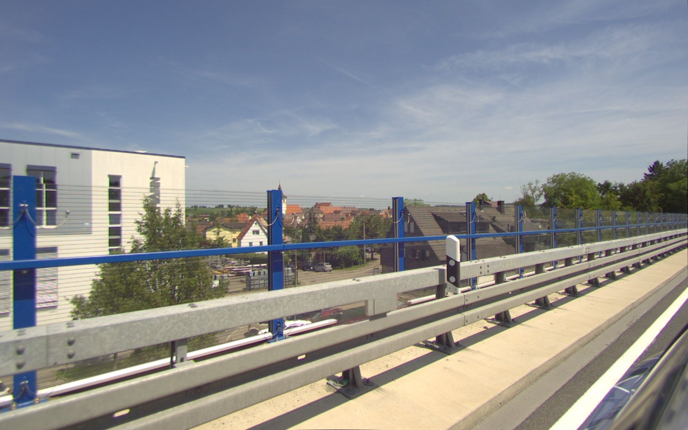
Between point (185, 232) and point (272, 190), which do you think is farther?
point (185, 232)

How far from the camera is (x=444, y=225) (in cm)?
3972

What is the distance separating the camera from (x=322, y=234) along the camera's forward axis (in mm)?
72949

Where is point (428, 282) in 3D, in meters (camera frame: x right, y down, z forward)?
(9.67, 7.48, 38.59)

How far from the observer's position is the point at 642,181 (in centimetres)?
6297

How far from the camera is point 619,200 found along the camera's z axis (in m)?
65.6

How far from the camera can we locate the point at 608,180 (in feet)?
218

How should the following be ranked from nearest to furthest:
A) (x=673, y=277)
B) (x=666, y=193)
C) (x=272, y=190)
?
(x=272, y=190) < (x=673, y=277) < (x=666, y=193)

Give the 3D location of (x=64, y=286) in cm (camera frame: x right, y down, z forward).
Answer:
(-2529, 672, 3272)

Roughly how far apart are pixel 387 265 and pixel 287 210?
41232 millimetres

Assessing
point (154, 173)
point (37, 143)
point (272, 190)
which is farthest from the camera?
point (154, 173)

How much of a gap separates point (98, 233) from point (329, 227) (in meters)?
45.4

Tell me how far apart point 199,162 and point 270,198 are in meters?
0.79

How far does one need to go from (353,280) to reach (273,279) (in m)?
12.2

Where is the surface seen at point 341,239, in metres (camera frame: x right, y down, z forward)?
(0.03, 0.33, 4.27)

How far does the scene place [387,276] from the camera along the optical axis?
4400 cm

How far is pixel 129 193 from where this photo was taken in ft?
119

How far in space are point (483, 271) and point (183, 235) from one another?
32.0 meters

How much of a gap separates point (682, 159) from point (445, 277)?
68.4m

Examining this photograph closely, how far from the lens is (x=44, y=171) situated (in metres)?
31.9

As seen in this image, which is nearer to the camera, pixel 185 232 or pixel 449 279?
pixel 449 279

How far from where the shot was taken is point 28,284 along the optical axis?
3107 centimetres

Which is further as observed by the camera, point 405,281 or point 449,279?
point 405,281
